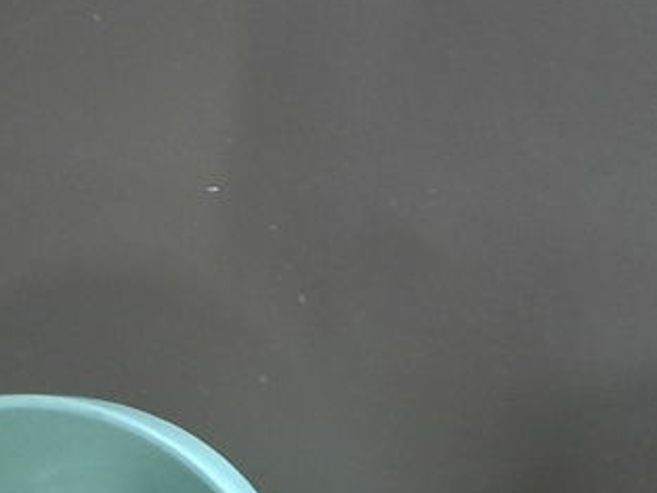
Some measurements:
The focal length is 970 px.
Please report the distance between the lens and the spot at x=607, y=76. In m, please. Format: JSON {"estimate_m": 0.257}
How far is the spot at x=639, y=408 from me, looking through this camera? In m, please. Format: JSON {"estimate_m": 0.258}
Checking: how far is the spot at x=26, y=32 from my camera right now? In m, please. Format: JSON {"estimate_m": 0.287}
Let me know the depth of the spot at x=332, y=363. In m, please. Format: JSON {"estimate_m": 0.274}
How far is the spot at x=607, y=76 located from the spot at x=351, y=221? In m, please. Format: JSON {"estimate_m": 0.080}
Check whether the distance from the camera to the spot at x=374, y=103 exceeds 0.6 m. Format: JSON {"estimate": false}
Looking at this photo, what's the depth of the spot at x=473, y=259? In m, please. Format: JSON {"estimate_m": 0.265}
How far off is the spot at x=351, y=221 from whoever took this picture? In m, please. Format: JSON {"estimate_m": 0.271}
